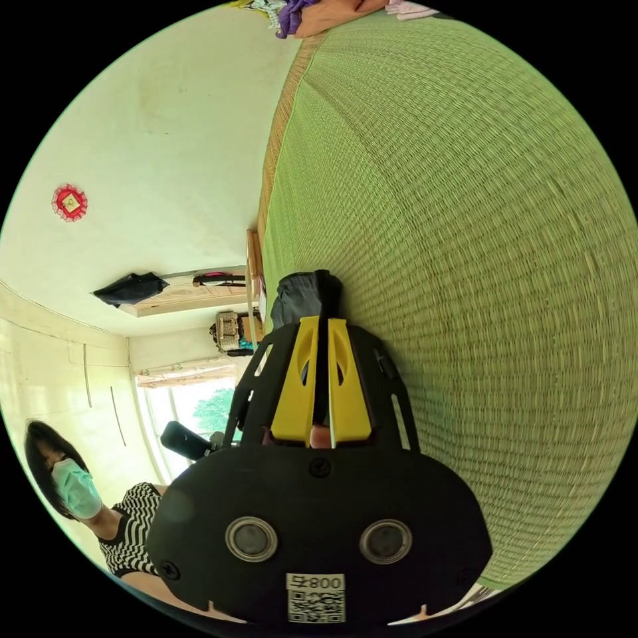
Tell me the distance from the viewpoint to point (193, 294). ~220.3 cm
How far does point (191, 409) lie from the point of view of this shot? ~342.1 cm
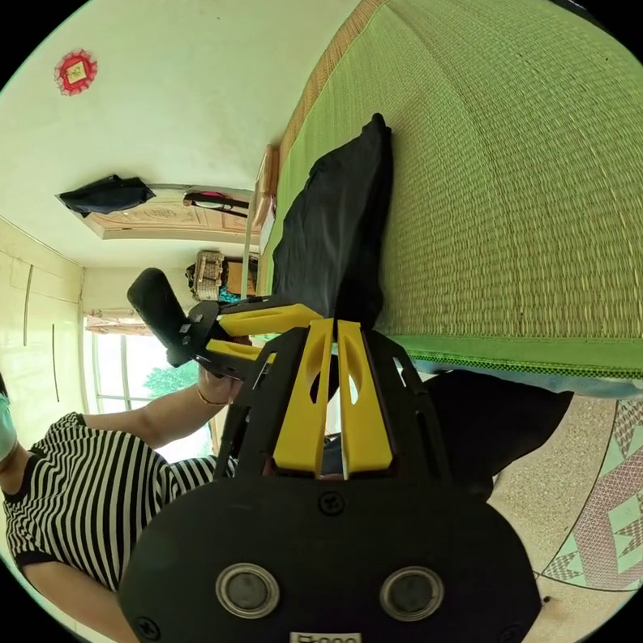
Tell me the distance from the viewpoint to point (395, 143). ~27.0 cm
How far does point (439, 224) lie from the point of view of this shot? ~20.6 cm
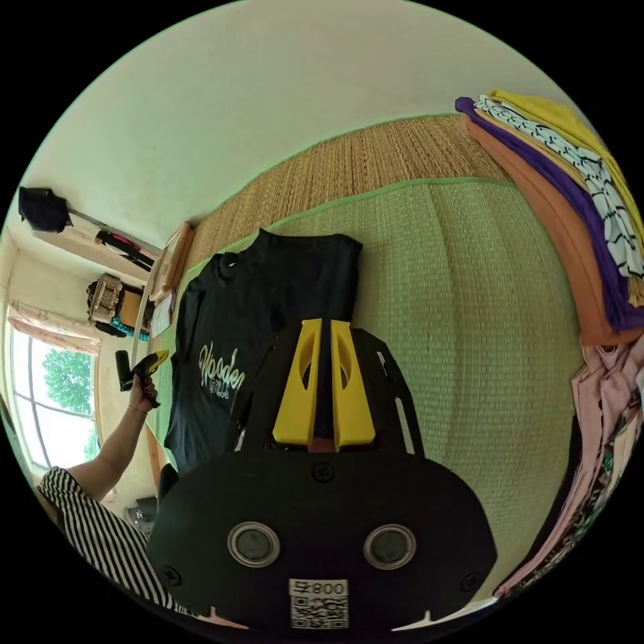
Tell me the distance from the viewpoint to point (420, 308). ~23.6 cm
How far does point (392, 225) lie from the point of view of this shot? ~28.1 cm
